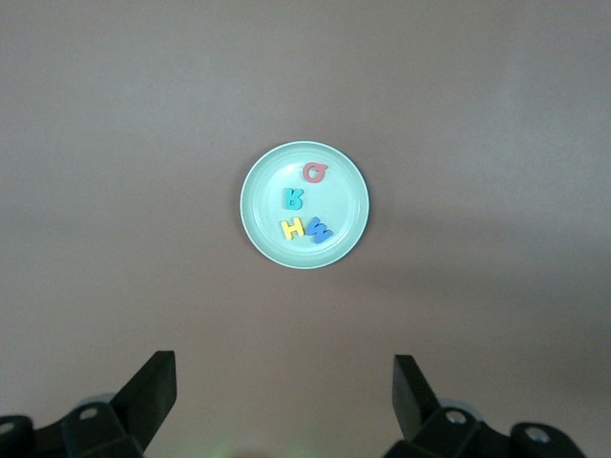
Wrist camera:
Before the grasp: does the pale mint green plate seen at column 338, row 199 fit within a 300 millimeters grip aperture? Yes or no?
yes
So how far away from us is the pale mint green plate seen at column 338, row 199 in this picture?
~59.1 centimeters
